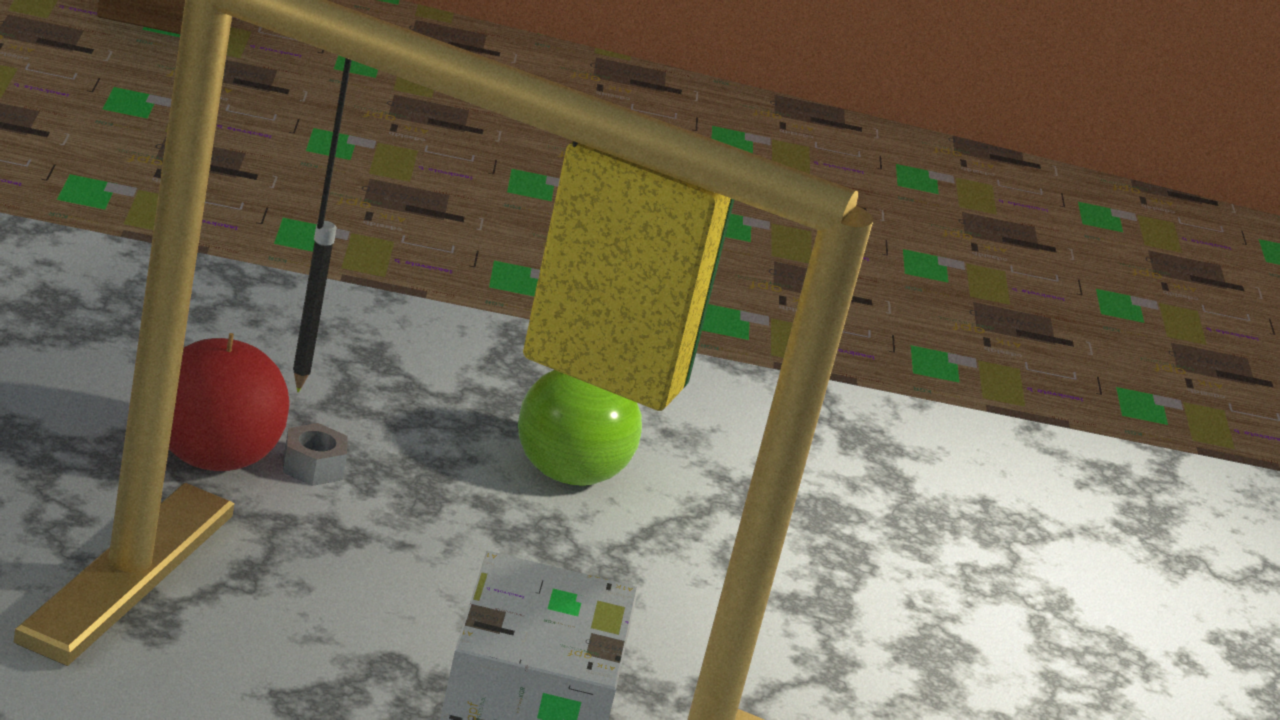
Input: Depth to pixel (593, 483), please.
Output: Roughly 5.2 ft from the viewpoint.
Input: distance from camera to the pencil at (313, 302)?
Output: The camera is 4.3 ft from the pencil at (313, 302).
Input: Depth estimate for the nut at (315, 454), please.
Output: That's 5.0 ft.
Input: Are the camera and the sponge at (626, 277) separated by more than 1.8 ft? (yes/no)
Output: Yes
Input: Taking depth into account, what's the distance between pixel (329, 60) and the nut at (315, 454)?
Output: It's about 7.8 ft.
